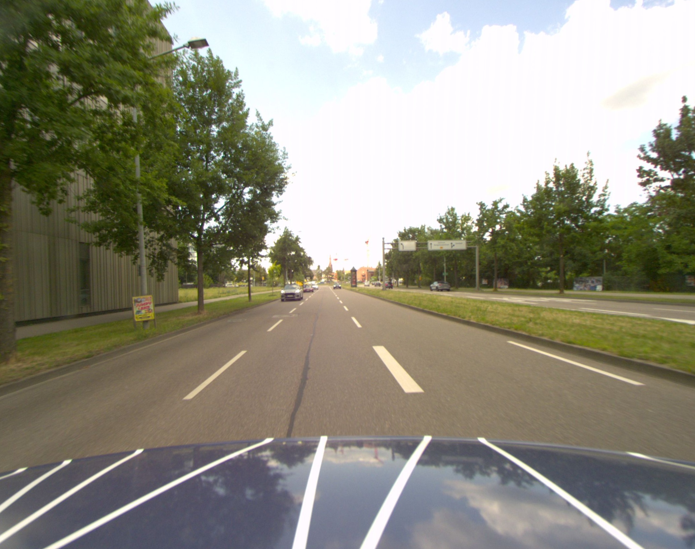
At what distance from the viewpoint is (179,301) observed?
87.1ft

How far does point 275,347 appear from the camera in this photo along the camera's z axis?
7.90 m

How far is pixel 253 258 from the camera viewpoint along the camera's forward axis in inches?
996

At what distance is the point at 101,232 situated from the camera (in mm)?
11270

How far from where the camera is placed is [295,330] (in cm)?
1052

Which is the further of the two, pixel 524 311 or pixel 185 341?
pixel 524 311

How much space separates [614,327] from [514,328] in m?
2.38

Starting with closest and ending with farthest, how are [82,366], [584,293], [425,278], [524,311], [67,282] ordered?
[82,366] < [524,311] < [67,282] < [584,293] < [425,278]

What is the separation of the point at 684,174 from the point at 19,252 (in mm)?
33170

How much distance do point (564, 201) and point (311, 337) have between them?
86.6 feet

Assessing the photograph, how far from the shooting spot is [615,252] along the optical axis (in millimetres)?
36649

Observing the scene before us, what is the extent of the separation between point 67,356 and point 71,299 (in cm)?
1081

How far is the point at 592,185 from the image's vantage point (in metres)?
24.5

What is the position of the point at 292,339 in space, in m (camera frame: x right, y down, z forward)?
(-1.70, 1.94, 9.03)

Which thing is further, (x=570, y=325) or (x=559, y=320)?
(x=559, y=320)

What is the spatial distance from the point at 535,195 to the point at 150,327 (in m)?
28.8

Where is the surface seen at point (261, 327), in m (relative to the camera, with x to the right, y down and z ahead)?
(-3.43, 2.07, 11.71)

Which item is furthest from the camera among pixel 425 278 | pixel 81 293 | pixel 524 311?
pixel 425 278

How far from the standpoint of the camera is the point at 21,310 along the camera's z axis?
12065 mm

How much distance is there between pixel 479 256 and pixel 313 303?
101 ft

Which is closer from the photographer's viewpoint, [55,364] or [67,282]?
[55,364]

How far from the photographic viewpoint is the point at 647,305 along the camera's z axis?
1624cm

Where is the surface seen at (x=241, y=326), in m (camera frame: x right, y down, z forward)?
(-4.38, 2.13, 12.16)
